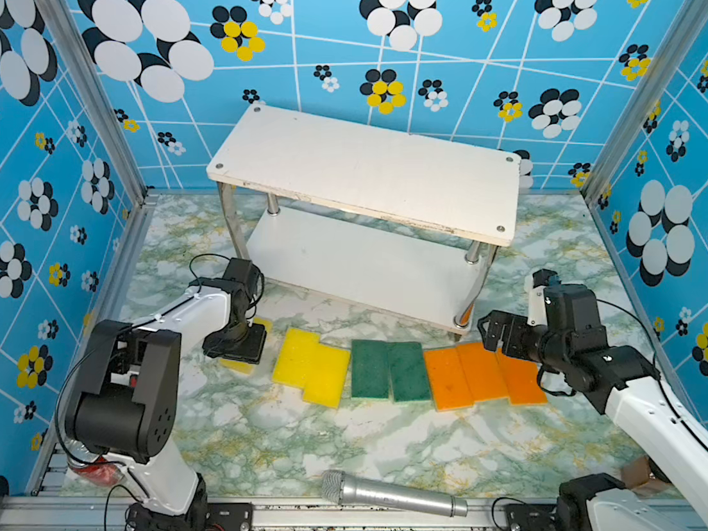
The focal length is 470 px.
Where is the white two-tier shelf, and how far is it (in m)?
(410, 238), 1.059 m
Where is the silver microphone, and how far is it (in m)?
(338, 487), 0.754 m
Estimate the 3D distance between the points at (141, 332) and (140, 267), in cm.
62.6
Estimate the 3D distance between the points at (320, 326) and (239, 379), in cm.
19.2
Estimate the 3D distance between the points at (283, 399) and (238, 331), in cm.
19.3
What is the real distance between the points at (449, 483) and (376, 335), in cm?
29.9
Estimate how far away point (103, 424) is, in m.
0.471
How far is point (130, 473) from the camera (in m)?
0.539
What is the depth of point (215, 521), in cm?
75.7
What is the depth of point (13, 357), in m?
0.803
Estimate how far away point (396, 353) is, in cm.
93.0
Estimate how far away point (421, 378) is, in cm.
89.5
